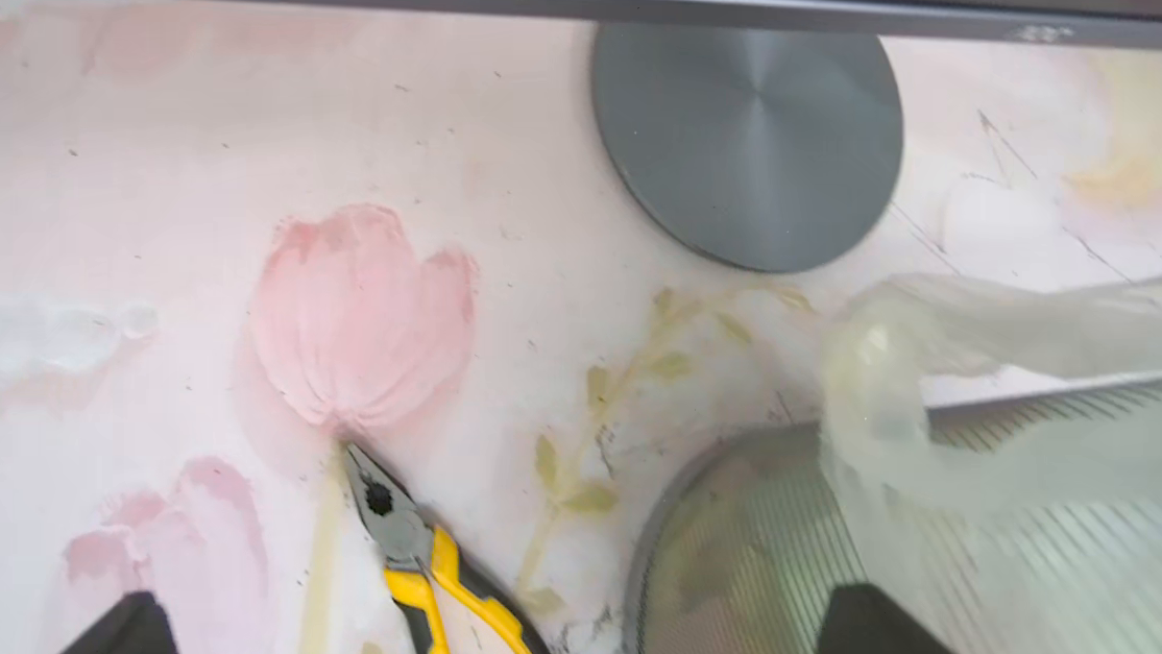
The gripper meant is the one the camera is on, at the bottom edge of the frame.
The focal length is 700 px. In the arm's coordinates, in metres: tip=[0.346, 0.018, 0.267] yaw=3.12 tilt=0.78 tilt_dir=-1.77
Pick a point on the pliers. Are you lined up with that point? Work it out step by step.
Pliers: pixel (419, 549)
Spot straight below the gripper: (409, 513)
Error right in the image ≈ 0.005 m
Error up in the image ≈ -0.014 m
Image right, in the arm's axes = (cos(yaw), sin(yaw)) = (cos(3.12), sin(3.12)) = (-1.000, 0.022)
Image up, in the arm's axes = (-sin(yaw), cos(yaw)) = (-0.022, -1.000)
Move = error right × image right + error up × image up = 0.005 × (-1.000, 0.022) + (-0.014) × (-0.022, -1.000) = (-0.005, 0.014) m
Target = tip + move = (0.346, 0.018) + (-0.005, 0.014) = (0.341, 0.032) m
Length of the move = √((-0.005)² + 0.014²) = 0.015 m
Lined up (within 0.02 m)? 0.015 < 0.02, so yes
